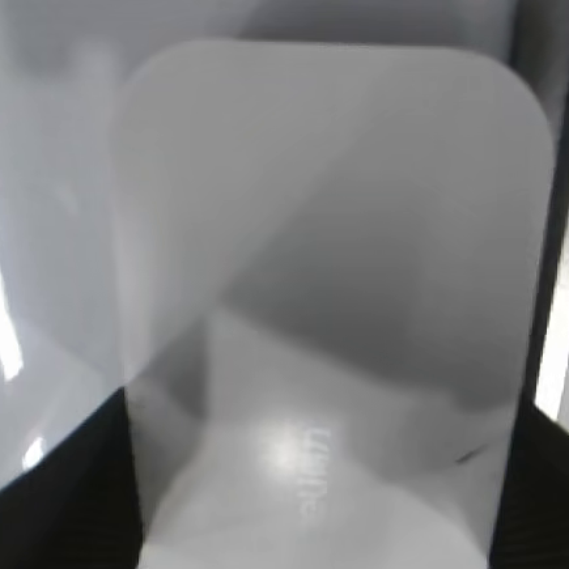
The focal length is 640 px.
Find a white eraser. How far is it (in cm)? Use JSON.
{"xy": [330, 234], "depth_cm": 9.4}
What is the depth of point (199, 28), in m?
0.11
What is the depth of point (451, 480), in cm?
10.6
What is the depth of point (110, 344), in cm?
14.3
